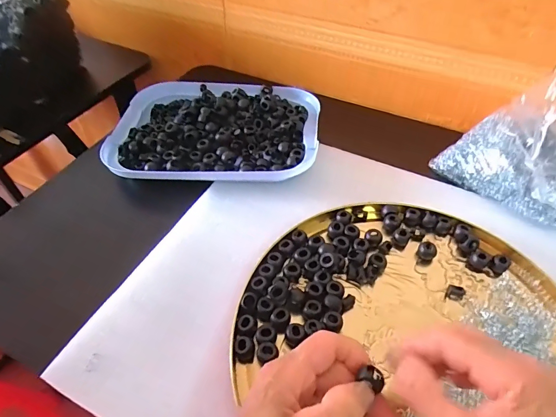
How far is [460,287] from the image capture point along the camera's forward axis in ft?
1.118

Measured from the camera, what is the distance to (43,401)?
829mm

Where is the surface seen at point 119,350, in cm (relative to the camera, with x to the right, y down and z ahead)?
(-13.1, 11.8, 30.6)

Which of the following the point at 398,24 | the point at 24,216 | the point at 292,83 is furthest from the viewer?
the point at 292,83

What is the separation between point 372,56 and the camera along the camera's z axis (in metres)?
0.500

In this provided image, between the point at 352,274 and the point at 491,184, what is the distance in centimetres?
19.7

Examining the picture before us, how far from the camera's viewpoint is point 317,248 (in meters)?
0.360

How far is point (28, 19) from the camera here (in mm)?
441

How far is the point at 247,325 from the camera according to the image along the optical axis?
0.310m

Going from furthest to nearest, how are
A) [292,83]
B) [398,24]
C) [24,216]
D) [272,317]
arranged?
[292,83], [398,24], [24,216], [272,317]

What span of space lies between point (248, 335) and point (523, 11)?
429mm

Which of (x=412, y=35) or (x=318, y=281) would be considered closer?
(x=318, y=281)

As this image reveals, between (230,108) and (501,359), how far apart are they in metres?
0.392

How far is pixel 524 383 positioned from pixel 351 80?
0.453 metres

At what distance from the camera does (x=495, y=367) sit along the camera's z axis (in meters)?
0.191

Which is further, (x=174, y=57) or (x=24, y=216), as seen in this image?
(x=174, y=57)

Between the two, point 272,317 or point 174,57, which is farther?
point 174,57

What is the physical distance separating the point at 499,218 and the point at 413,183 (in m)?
0.099

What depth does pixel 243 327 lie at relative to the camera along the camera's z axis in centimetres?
30.8

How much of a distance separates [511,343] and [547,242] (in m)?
0.142

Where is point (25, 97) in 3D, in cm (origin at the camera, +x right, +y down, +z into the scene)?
(-34.3, -15.0, 50.2)

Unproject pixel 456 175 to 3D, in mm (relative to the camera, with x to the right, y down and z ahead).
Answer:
(211, -39, 437)

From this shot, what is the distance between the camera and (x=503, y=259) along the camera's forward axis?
0.352 metres
